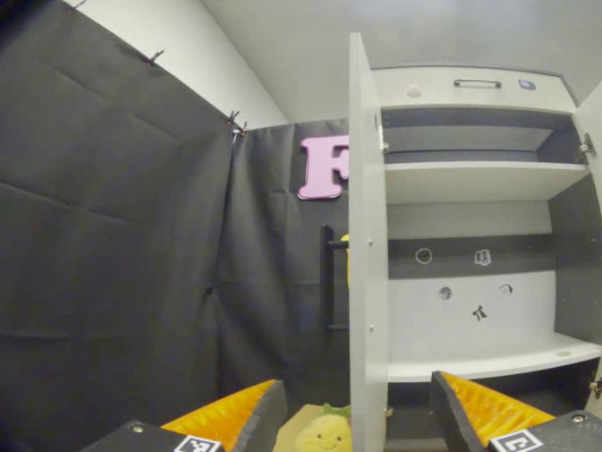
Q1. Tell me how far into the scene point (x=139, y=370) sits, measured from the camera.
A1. 72.8 cm.

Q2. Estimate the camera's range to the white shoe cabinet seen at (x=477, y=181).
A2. 56.0 cm.

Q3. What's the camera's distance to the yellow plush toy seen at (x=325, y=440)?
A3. 51.1 cm.

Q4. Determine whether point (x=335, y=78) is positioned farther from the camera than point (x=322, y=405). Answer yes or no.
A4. Yes.

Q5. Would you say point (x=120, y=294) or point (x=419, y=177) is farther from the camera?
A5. Point (x=120, y=294).

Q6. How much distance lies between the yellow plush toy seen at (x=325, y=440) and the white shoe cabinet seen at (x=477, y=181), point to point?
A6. 80.6 cm.

